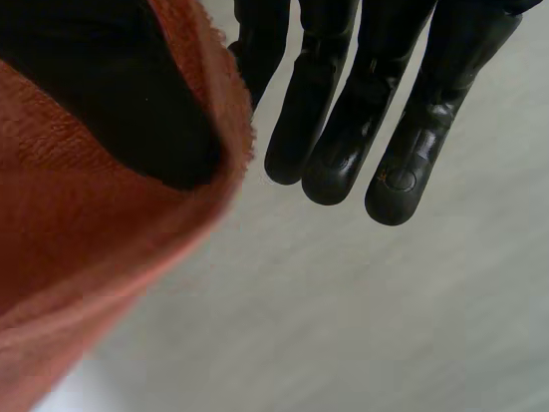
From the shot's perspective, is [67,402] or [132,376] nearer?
[67,402]

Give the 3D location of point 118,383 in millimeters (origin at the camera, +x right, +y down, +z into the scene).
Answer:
(-224, 254, 552)

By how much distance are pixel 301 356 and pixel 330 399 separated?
0.074 metres

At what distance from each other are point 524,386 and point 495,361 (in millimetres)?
53

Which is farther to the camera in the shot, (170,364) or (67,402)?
(170,364)

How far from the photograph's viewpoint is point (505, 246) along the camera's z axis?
0.531 metres

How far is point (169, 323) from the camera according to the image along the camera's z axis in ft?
1.797

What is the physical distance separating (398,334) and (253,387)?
0.215 metres

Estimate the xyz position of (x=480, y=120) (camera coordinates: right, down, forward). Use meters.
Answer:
(0.277, -0.115, 0.528)

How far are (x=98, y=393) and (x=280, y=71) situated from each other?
1.641 feet

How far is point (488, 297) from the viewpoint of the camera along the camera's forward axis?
0.534 m

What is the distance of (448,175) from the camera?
1.744 ft

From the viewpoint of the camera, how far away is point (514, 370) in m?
0.536

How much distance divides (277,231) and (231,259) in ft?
0.244

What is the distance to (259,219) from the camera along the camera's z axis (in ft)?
1.775

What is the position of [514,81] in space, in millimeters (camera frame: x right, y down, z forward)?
(320, -166, 525)

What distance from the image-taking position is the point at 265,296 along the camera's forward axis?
544 mm

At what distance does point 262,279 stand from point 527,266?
1.186 feet

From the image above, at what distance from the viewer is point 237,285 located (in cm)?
54.4

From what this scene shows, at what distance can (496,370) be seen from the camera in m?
0.537
